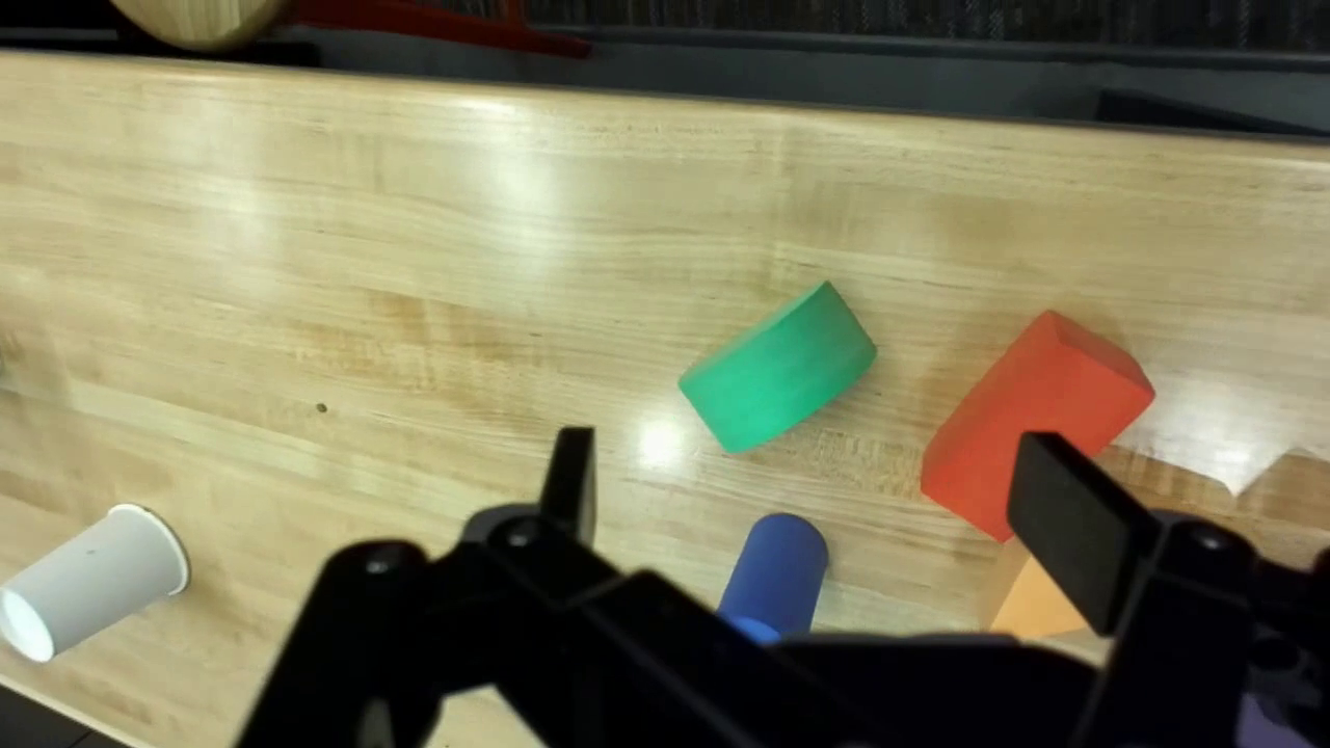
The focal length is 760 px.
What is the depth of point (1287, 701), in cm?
11.4
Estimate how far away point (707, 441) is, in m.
0.36
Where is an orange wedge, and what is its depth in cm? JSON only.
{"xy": [1039, 603], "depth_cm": 28.5}
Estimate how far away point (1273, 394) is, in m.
0.27
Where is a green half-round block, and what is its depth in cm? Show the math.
Location: (778, 370)
Edge pixels: (704, 422), (858, 321)
Apparent span = sqrt((858 - 704)^2 + (422 - 321)^2) = 184 px
True span ≈ 7.5 cm
Distance from the camera = focal length * true span / apparent span = 760 * 7.5 / 184 = 31.0 cm
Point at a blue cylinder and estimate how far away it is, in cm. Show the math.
Location: (778, 572)
Edge pixels: (737, 561), (819, 594)
Apparent span = sqrt((819 - 737)^2 + (594 - 561)^2) = 88 px
True span ≈ 3.7 cm
Distance from the camera = focal length * true span / apparent span = 760 * 3.7 / 88 = 32.0 cm
